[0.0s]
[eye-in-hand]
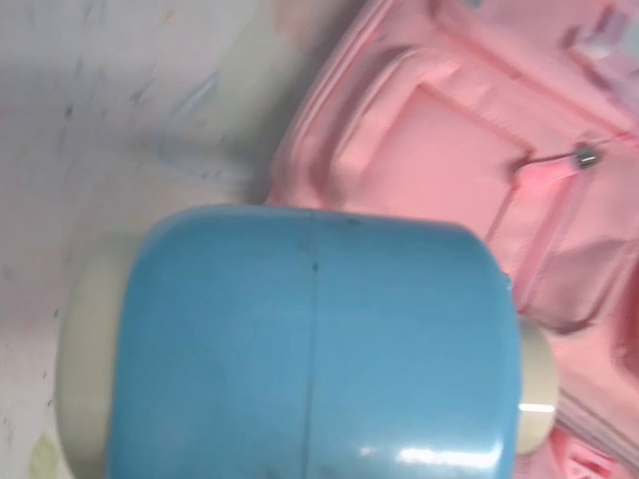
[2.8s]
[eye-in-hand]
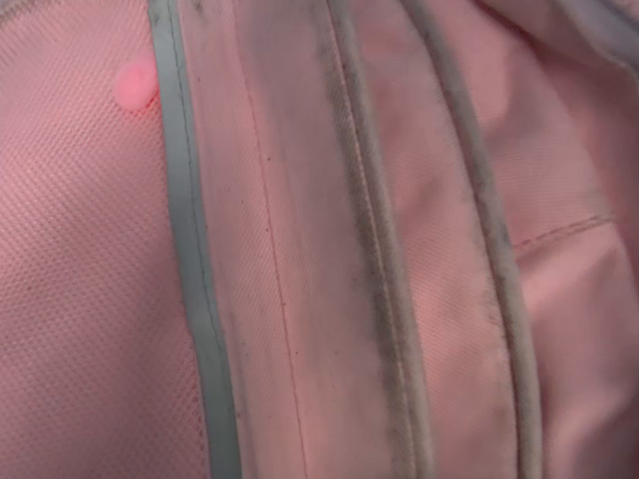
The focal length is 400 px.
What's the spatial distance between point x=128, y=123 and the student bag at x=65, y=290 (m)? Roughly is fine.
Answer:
0.05 m
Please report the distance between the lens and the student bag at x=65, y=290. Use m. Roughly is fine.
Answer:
0.11 m
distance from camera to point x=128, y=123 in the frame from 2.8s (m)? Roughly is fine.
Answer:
0.13 m
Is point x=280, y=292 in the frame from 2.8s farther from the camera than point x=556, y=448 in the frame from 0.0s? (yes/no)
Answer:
No
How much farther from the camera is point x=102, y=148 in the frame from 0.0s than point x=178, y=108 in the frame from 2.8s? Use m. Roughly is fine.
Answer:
0.13 m
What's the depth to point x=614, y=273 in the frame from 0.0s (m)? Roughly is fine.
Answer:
0.22 m
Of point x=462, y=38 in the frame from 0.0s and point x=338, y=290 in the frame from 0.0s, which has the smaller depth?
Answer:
Point x=338, y=290 in the frame from 0.0s
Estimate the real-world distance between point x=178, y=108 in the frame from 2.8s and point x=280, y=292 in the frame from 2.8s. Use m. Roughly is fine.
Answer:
0.06 m
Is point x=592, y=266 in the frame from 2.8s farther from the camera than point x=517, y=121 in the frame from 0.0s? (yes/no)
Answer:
No
